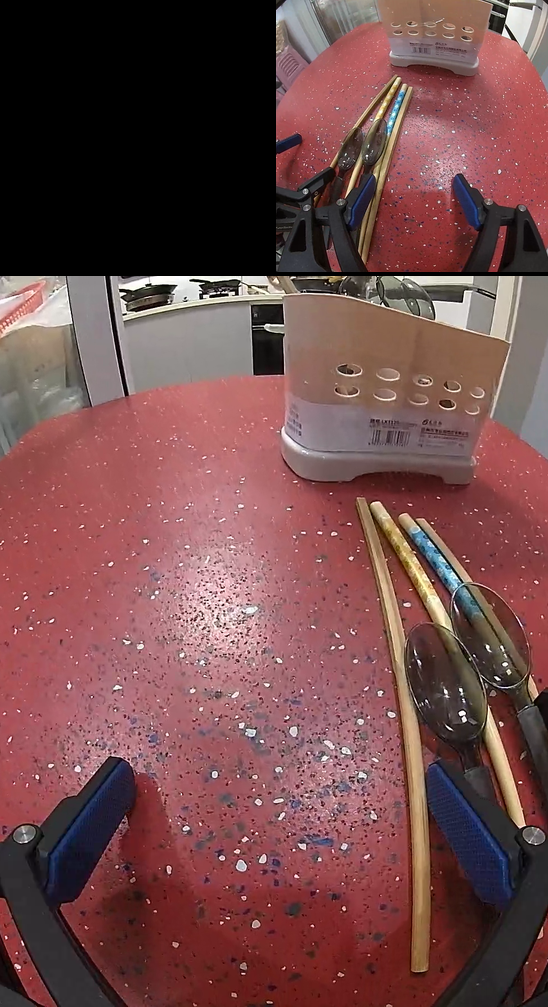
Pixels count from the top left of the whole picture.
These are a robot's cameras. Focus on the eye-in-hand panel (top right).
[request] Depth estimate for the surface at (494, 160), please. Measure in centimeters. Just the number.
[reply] 12.3
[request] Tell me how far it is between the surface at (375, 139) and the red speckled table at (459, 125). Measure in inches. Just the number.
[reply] 3.8
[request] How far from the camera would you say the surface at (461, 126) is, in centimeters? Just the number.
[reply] 14.4
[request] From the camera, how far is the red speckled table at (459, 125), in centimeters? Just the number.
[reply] 14.5
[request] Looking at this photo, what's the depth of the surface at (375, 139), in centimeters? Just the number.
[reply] 13.5
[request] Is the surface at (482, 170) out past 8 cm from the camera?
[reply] yep
